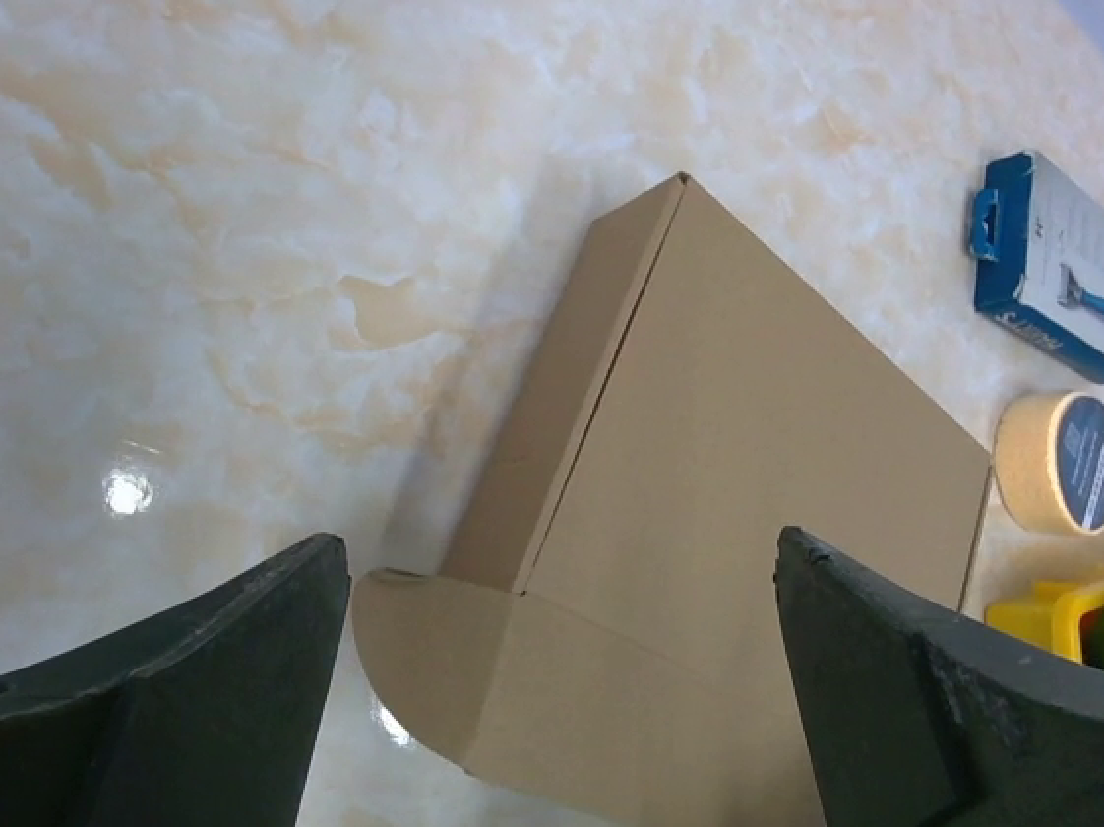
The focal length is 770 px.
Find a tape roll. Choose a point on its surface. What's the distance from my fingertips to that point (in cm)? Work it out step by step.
Where the fingertips would meet: at (557, 549), depth ≈ 14.9 cm
Tape roll: at (1057, 444), depth ≈ 51.4 cm
Forward = object depth - fingertip depth = 51.4 - 14.9 = 36.5 cm
Right of the fingertips ≈ 34.0 cm
Down from the fingertips ≈ -2.3 cm
Straight-line distance = sqrt(forward^2 + right^2 + down^2) = sqrt(36.5^2 + 34.0^2 + (-2.3)^2) = 49.9 cm
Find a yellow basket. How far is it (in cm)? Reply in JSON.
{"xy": [1043, 617], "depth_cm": 48.5}
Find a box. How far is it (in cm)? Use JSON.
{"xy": [589, 656], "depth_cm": 26.9}
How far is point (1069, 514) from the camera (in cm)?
51.9
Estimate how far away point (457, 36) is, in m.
0.326
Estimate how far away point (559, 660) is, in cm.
26.2
